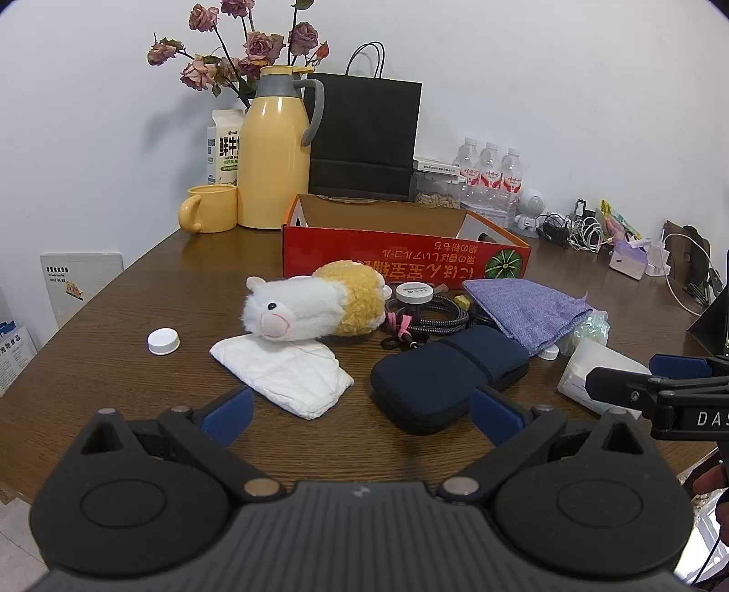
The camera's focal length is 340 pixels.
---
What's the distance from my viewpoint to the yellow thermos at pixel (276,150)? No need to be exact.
I'd estimate 541 mm.

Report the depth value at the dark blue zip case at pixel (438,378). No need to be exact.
Maybe 231 mm.

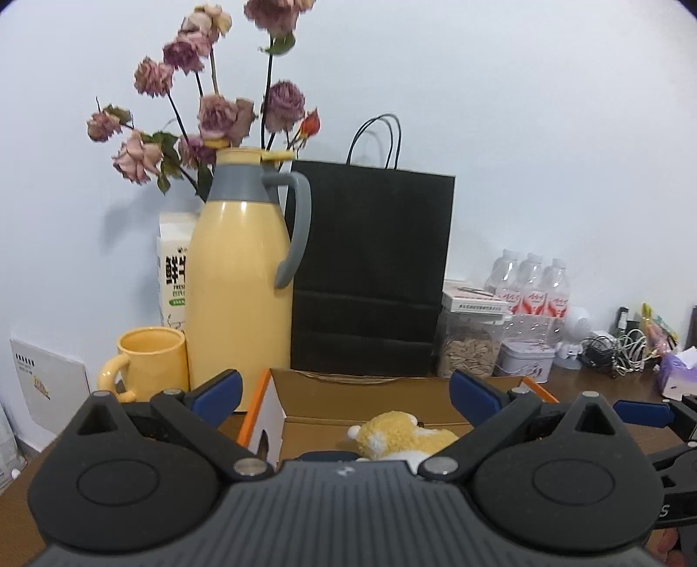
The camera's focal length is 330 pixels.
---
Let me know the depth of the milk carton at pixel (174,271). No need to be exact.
416 mm.

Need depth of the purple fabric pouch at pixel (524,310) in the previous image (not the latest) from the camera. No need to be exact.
Around 334 mm.

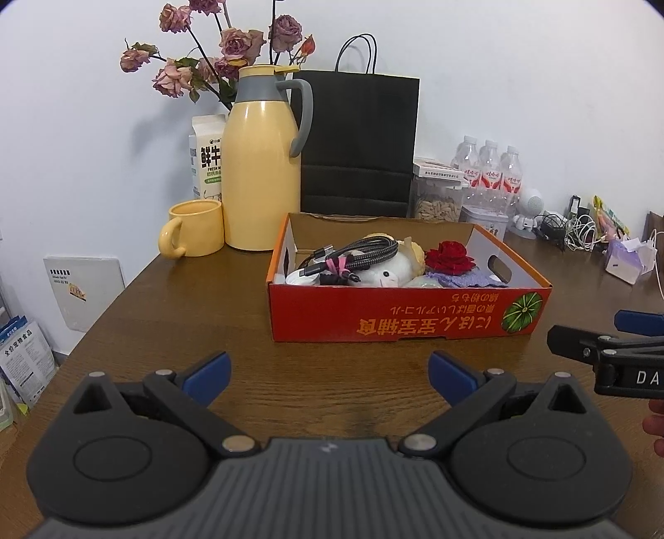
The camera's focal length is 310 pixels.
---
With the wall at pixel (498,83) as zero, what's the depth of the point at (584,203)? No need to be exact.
Looks like 131 mm.

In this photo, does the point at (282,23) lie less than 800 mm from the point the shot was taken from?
Yep

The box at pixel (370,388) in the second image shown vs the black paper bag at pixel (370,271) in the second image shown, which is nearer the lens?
Should be the box.

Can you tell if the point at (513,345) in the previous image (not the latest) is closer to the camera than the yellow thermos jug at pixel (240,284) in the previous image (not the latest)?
Nope

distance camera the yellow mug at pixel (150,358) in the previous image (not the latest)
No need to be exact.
Roughly 327 mm from the viewpoint.

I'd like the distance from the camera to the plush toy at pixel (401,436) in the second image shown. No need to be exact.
The camera is 253 mm from the plush toy at pixel (401,436) in the second image shown.

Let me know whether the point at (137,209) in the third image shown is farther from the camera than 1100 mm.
Nope

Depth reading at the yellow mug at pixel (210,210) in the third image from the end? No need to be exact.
That's 547 mm.

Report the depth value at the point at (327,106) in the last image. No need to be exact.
The point at (327,106) in the last image sits about 548 mm away.

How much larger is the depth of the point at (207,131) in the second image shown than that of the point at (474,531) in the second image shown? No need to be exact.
308 mm more distance.

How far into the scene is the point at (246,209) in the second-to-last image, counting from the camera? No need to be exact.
Somewhere near 342 mm.

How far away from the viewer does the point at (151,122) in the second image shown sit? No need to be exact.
Maybe 532 mm.

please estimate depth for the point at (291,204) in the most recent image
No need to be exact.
About 507 mm.

